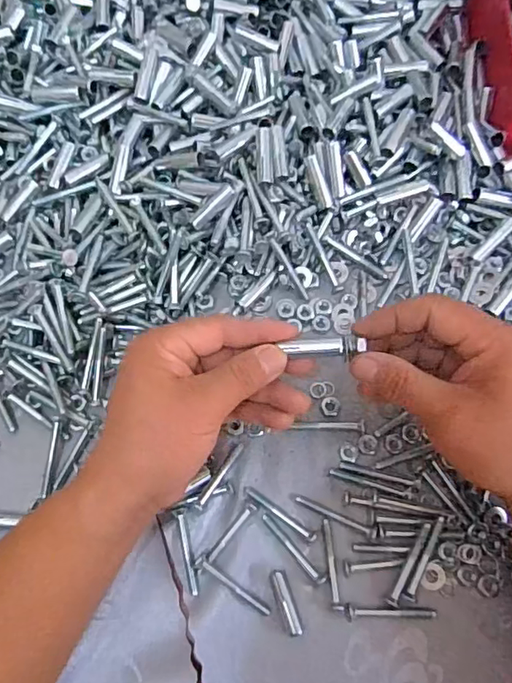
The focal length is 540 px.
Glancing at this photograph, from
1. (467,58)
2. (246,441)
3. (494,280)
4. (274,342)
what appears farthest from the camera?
(467,58)

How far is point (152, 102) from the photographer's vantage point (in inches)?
17.77

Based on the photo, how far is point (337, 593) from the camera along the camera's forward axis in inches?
12.85

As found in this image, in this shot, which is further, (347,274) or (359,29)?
(359,29)

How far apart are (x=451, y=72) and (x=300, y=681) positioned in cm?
46.3

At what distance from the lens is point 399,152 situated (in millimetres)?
423

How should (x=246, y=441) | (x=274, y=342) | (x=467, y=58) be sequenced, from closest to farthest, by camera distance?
(x=274, y=342) < (x=246, y=441) < (x=467, y=58)

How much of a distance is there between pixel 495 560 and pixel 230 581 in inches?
6.75

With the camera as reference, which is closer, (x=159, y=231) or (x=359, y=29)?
(x=159, y=231)

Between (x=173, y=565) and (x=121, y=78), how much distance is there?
0.382 metres

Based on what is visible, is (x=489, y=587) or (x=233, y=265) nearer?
(x=489, y=587)

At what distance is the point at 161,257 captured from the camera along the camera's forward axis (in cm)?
39.4

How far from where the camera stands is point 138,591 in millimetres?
327

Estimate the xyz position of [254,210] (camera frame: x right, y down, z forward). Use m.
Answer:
(-0.001, -0.094, 0.407)

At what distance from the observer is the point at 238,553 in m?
0.338

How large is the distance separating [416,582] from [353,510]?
0.190 ft

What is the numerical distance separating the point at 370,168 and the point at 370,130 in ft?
0.088

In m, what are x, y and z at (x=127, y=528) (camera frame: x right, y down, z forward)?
(-0.069, 0.102, 0.280)

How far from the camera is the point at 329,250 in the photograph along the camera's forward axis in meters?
0.422

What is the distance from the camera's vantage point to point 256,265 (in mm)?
410

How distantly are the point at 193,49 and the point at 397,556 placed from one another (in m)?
0.419

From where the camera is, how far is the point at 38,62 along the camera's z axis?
1.527 feet

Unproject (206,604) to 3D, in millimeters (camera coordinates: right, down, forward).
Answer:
(-32, 168, 326)
